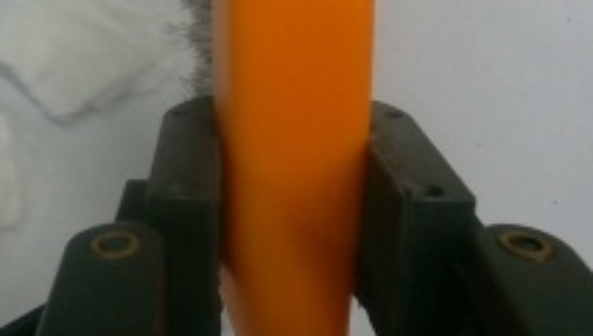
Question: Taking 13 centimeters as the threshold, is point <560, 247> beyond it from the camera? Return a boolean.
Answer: false

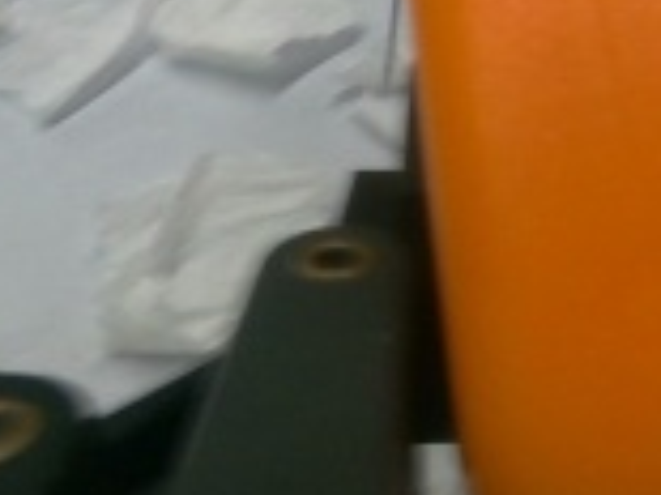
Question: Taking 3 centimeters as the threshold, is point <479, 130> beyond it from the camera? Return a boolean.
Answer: true

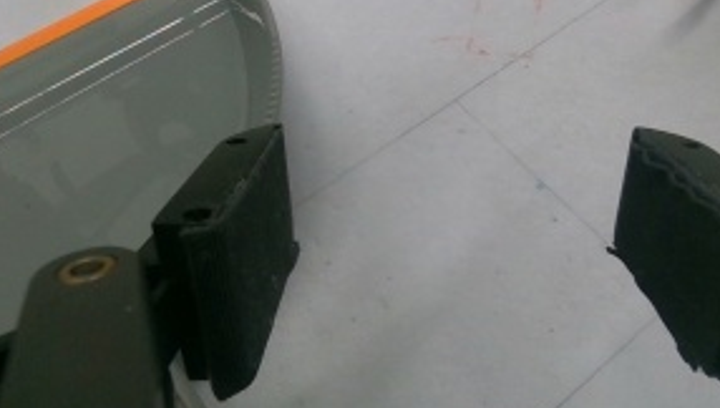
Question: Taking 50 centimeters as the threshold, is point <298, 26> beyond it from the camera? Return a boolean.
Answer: false

